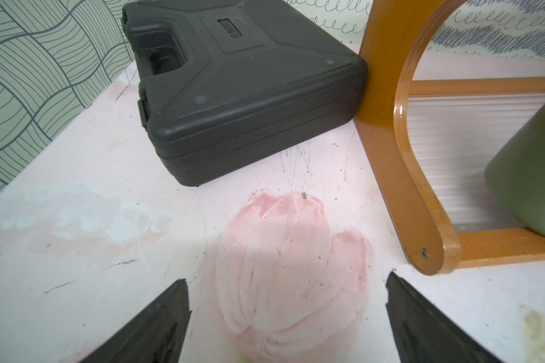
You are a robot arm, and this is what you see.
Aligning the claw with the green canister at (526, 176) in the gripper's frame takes 14.8cm to the right and 2.9cm up.
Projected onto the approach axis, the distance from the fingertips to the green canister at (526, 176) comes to 5.2cm.
